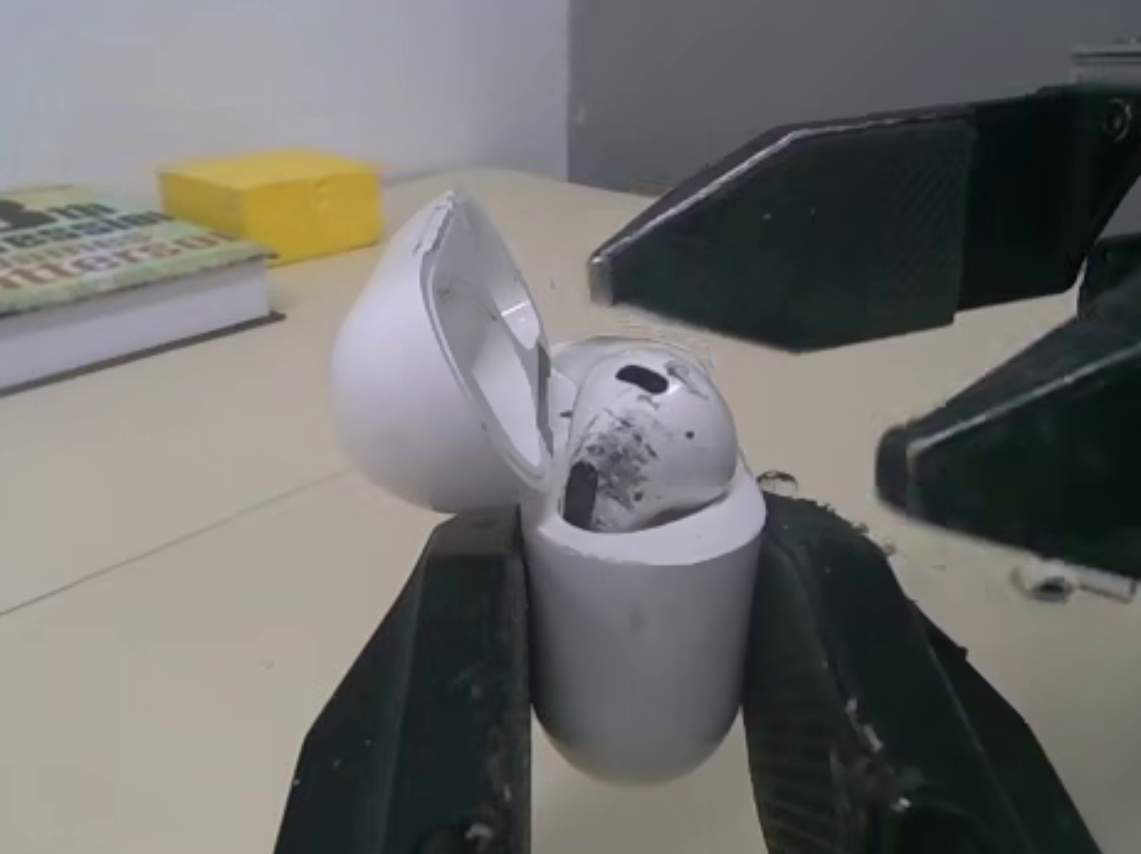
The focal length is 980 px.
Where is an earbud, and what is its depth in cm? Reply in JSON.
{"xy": [653, 435], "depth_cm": 7.9}
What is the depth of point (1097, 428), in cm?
6.9
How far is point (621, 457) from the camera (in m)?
0.08
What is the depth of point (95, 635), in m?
0.26
